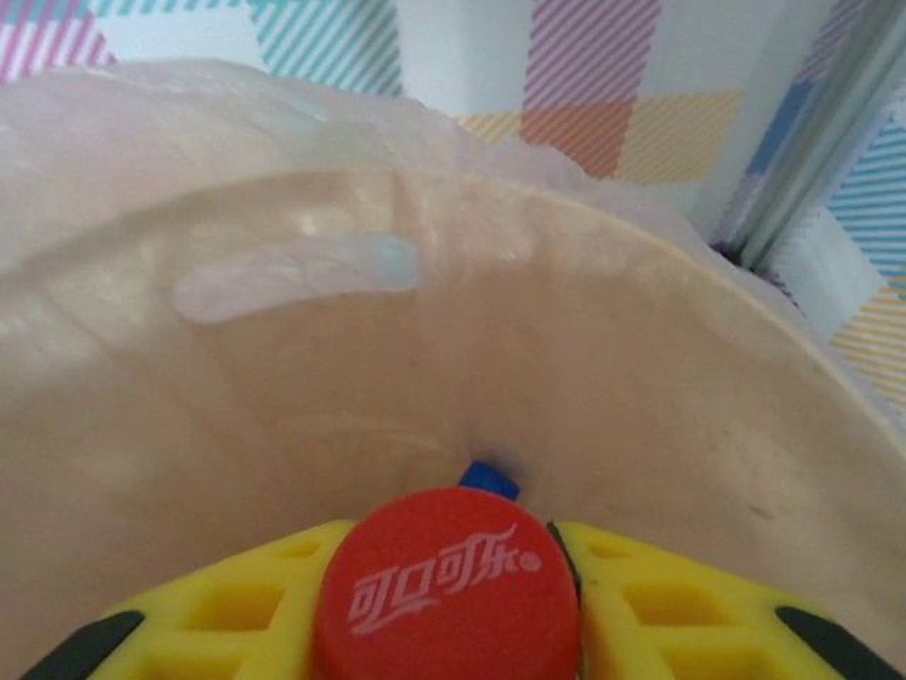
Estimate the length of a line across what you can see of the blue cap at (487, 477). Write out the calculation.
Physical size ~ 2.7 cm
Edges: (465, 471), (518, 487)
Size in the image = sqrt((518 - 465)**2 + (487 - 471)**2) = 55 px
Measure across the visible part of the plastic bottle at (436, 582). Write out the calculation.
Physical size ~ 3.0 cm
Edges: (322, 582), (572, 582)
Size in the image = 572 - 322 = 250 px
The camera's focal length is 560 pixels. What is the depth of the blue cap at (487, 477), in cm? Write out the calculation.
Distance from the camera = focal length * physical size / size in the image = 560 * 2.7 / 55 = 27.5 cm
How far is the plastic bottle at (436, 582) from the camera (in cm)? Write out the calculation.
Distance from the camera = focal length * physical size / size in the image = 560 * 3.0 / 250 = 6.7 cm
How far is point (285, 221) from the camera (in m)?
0.174
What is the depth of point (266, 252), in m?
0.182
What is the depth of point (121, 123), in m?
0.150
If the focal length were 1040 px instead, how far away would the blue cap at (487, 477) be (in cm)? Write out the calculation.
Distance from the camera = focal length * physical size / size in the image = 1040 * 2.7 / 55 = 51.1 cm
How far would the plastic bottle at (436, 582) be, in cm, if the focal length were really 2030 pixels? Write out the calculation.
Distance from the camera = focal length * physical size / size in the image = 2030 * 3.0 / 250 = 24.4 cm
